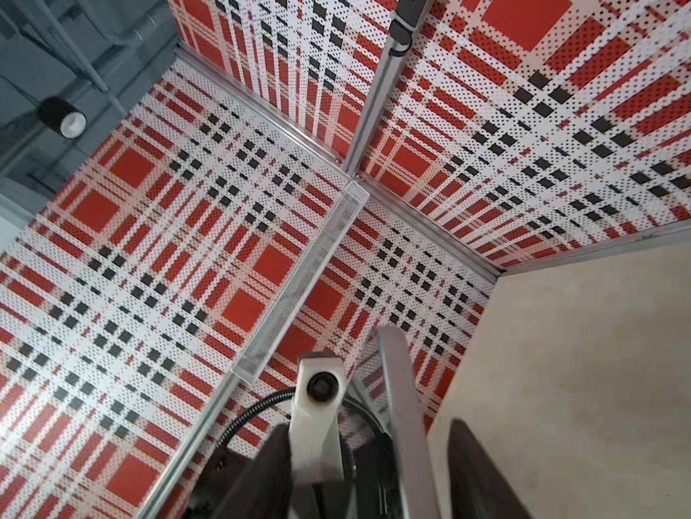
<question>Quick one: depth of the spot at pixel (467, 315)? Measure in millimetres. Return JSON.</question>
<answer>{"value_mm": 876}</answer>
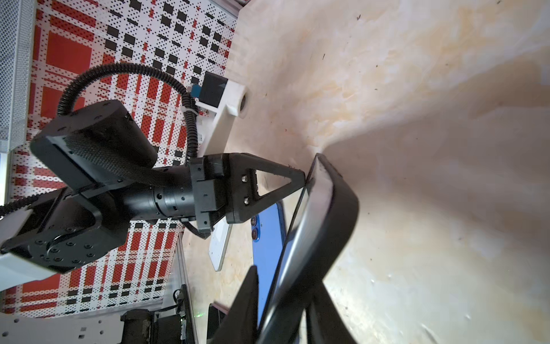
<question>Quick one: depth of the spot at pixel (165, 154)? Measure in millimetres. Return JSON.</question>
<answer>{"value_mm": 622}</answer>
